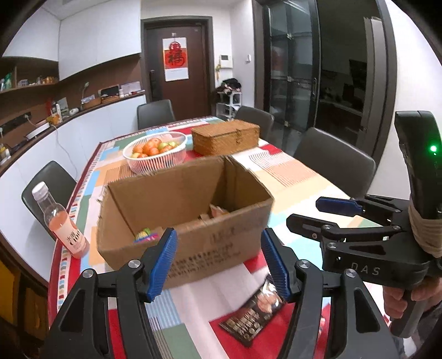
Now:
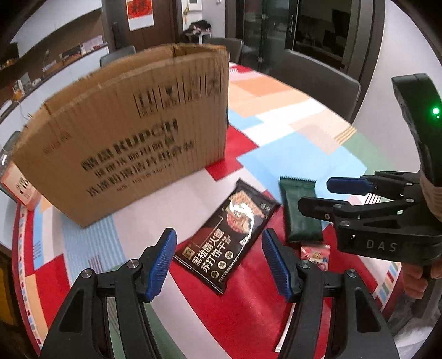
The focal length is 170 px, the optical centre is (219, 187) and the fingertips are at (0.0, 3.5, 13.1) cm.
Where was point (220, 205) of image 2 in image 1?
[254, 293]
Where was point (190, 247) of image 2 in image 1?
[232, 319]
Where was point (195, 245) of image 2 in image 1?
[236, 318]
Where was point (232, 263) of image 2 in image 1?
[258, 330]
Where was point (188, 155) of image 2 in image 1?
[235, 258]
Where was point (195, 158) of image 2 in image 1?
[238, 258]
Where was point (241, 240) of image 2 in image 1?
[265, 316]
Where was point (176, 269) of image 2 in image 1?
[220, 332]
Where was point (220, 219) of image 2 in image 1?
[253, 303]
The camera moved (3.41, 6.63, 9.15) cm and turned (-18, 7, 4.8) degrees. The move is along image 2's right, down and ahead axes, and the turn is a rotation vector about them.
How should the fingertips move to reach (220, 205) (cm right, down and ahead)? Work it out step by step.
Match in image 1: (254, 293)
Lens distortion: too large to triangulate
Depth by eye ≈ 18.9 cm
Right of the camera = (x − centre x) × depth / focal length = (220 − 219) × 18.9 / 170 = 0.1 cm
Down from the camera = (y − centre y) × depth / focal length = (205 − 187) × 18.9 / 170 = 2.0 cm
Offset = (right, down, depth) − fingertips = (0.1, 2.0, 18.9) − (0.0, 3.5, 13.1) = (0.1, -1.5, 5.8) cm
Would closing now pinch that exact spot? no
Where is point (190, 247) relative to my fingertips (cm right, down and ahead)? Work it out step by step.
Match in image 1: (232, 319)
Lens distortion: too large to triangulate
Depth by eye ≈ 15.9 cm
Right of the camera ≈ -2.8 cm
Down from the camera ≈ 5.9 cm
Offset = (right, down, depth) − fingertips = (-2.8, 5.9, 15.9) − (0.0, 3.5, 13.1) = (-2.8, 2.4, 2.8) cm
Would closing now pinch that exact spot? no
